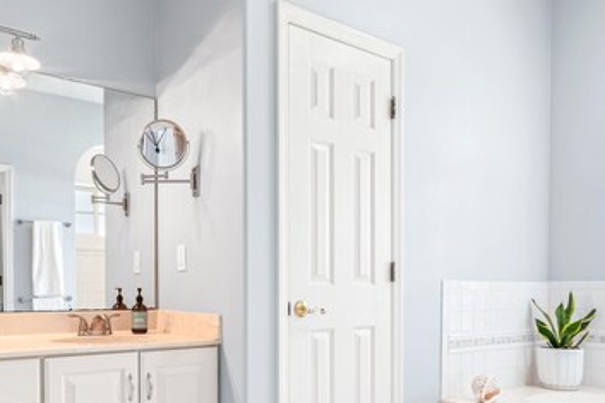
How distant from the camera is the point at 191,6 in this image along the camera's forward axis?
8.23 ft

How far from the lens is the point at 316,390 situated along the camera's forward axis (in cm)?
226

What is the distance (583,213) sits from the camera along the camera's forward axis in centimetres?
354

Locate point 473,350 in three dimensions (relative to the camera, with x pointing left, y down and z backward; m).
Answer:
(-0.94, 0.84, -3.05)

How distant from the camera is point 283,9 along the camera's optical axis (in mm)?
2300

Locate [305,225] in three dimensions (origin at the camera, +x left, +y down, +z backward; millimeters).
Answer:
(-6, 109, -2315)

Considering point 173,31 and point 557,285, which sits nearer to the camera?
point 173,31

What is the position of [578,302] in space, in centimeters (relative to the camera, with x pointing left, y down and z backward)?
(-167, 64, -348)

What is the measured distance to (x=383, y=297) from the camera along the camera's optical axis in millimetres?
2584

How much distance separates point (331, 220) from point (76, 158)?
4.06ft

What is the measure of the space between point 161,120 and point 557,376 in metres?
2.65

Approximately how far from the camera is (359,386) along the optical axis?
2.44 m

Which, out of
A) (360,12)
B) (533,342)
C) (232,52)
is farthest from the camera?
(533,342)

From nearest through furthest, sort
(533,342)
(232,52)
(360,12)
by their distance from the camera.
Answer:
1. (232,52)
2. (360,12)
3. (533,342)

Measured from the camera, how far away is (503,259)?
3307mm

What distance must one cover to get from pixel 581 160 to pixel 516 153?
1.45 ft

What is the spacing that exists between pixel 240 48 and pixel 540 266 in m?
2.46

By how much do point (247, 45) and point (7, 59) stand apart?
3.48 feet

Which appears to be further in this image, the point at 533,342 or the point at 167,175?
the point at 533,342

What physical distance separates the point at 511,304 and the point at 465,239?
591 millimetres

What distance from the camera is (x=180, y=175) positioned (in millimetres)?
2473

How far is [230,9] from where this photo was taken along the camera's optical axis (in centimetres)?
227
